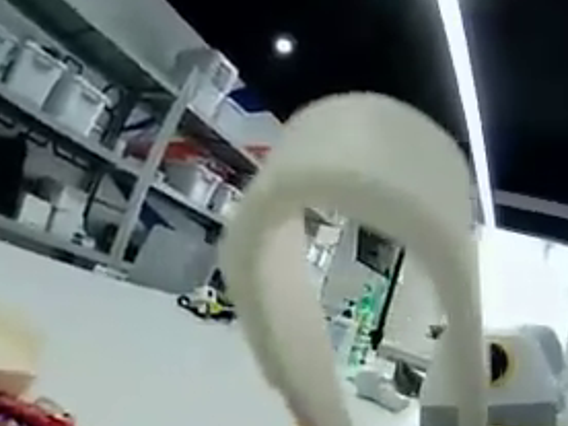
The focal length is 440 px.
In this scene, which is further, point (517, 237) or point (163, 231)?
point (517, 237)

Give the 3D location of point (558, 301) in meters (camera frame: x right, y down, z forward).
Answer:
(3.478, 1.139, 4.681)

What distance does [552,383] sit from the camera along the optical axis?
185 millimetres

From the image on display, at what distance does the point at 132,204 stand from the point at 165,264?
0.444 metres

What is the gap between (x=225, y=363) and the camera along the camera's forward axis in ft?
2.495

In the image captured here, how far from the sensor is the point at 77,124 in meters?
2.132

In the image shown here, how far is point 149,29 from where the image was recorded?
301.6cm

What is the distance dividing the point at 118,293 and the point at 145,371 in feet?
2.071

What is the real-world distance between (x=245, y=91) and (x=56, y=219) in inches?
93.60

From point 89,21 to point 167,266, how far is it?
1413 millimetres

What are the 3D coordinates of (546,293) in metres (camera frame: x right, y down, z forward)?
(3.350, 1.038, 4.802)

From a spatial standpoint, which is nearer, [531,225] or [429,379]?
[429,379]

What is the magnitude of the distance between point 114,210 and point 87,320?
8.383 ft

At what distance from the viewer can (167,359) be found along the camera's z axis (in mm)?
641

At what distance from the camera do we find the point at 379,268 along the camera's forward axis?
86.33 inches

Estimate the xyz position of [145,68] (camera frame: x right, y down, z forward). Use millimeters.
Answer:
(-884, -854, 2453)

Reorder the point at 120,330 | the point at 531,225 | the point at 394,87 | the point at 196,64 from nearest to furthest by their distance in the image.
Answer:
the point at 120,330 < the point at 196,64 < the point at 394,87 < the point at 531,225

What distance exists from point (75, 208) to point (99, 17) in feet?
4.222

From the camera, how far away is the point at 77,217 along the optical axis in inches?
98.26

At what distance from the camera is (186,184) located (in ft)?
10.039

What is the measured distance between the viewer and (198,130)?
3.160 m

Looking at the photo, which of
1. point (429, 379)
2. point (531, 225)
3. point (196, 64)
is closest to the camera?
point (429, 379)

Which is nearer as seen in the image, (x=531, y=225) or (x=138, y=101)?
(x=138, y=101)
